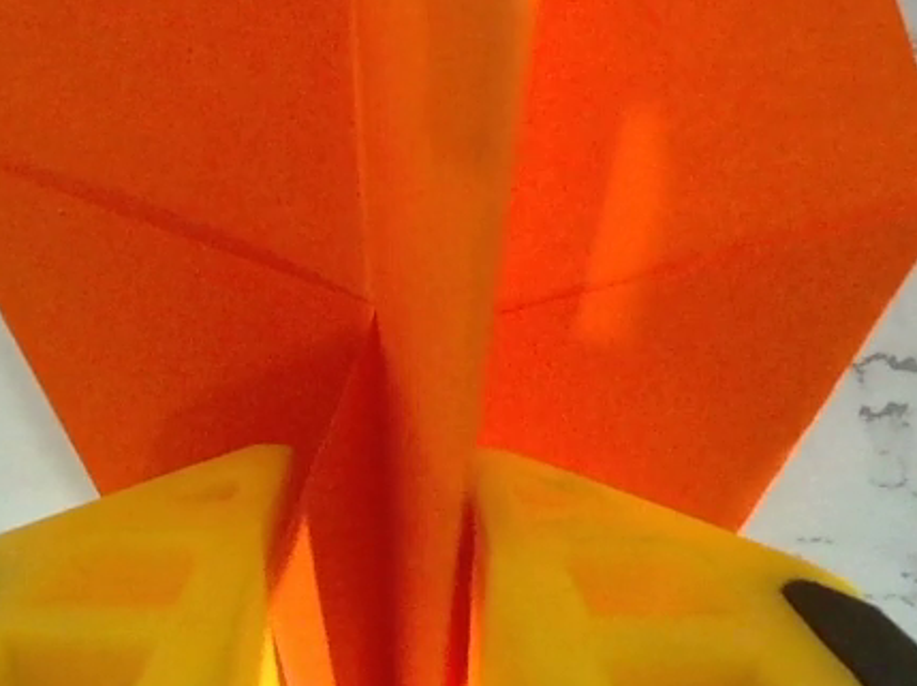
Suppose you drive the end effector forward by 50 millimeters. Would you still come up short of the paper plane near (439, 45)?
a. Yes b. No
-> b
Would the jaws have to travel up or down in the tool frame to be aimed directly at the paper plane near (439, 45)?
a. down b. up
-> b
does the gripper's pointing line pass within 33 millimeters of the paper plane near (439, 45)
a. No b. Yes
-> a
